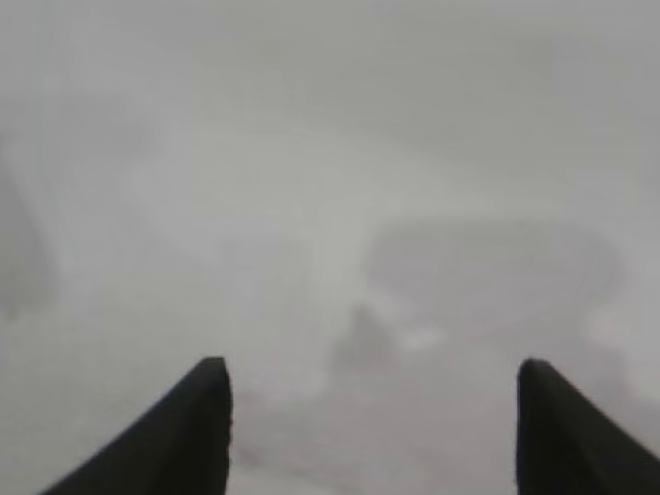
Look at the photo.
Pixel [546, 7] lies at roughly 0.288 meters from the camera.
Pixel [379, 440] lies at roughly 0.277 meters from the camera.
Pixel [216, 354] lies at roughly 0.295 meters from the camera.
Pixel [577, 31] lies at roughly 0.284 meters from the camera.
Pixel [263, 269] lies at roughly 0.296 meters from the camera.
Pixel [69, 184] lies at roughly 0.320 meters from the camera.
